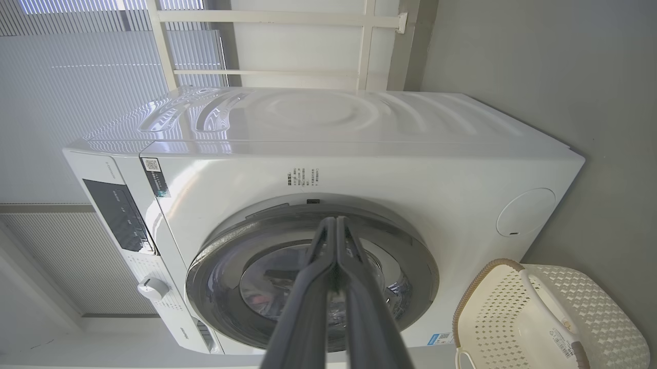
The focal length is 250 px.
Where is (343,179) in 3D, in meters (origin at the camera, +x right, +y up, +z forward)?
(0.021, 0.010, 0.351)

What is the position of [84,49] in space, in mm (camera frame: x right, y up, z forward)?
(-981, 555, 956)

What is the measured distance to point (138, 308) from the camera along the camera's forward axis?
164.4 centimetres

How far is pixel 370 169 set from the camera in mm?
345

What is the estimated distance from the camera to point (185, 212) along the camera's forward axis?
0.366 meters

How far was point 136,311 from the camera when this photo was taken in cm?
165.7

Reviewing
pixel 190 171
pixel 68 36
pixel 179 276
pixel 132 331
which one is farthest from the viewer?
pixel 132 331

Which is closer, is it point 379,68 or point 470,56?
point 470,56

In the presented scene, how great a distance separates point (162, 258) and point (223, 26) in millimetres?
929

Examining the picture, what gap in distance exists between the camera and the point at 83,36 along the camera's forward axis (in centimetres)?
93.5

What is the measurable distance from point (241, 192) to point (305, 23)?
89.7cm

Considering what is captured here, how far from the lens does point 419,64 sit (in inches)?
37.32

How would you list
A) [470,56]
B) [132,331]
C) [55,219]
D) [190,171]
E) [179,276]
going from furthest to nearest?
[132,331], [55,219], [470,56], [179,276], [190,171]

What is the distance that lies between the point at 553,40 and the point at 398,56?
64.7cm

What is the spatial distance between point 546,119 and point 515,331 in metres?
0.420

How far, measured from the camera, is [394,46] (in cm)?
103.8

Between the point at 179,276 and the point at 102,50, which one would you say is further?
the point at 102,50

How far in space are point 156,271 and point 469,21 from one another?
96.0 centimetres

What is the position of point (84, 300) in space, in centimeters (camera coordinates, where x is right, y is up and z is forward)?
(-159.9, -74.3, 158.2)

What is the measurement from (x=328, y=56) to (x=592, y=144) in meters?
0.921

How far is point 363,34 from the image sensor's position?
0.992m

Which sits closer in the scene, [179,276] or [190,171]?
[190,171]

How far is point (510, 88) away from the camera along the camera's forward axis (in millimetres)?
545
